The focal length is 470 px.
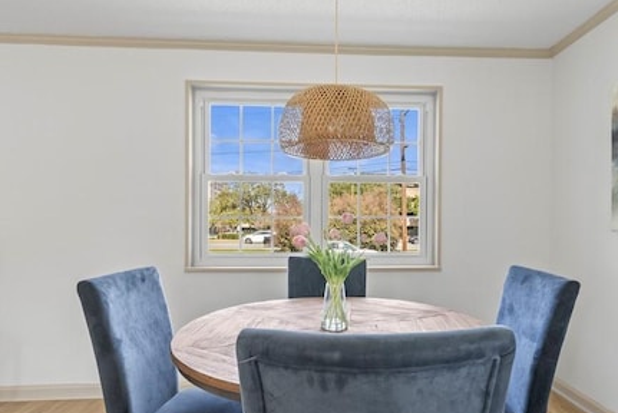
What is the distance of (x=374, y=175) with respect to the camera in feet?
11.2

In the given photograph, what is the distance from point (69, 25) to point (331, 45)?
1661 millimetres

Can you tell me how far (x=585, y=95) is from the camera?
9.49ft

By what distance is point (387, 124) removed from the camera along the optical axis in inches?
78.3

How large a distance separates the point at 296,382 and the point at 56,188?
116 inches

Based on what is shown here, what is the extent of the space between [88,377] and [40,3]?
2.31 m

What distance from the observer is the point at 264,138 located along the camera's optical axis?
344 cm

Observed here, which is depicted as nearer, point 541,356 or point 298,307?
point 541,356

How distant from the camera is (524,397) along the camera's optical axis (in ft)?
5.08

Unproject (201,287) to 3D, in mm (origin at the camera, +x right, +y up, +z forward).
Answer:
(-728, -559, 3254)

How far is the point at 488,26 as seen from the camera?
297 cm

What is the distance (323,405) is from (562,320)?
3.56 feet

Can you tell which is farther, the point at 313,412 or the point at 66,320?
the point at 66,320

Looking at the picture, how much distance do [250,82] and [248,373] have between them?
9.02 ft

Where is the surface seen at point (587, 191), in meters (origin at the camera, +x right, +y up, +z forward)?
(1.74, 0.09, 2.84)

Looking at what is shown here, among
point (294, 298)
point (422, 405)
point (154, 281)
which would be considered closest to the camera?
point (422, 405)

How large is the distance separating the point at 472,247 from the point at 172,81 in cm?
237

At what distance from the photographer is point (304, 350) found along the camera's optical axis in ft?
2.63

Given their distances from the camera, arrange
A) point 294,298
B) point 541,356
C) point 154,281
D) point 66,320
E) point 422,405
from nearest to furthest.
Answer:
1. point 422,405
2. point 541,356
3. point 154,281
4. point 294,298
5. point 66,320

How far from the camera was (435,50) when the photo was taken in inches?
131

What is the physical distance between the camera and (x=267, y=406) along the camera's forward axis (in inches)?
34.1

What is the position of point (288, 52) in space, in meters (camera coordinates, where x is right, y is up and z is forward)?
(-0.13, 1.06, 3.34)

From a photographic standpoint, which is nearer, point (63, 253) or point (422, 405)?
point (422, 405)
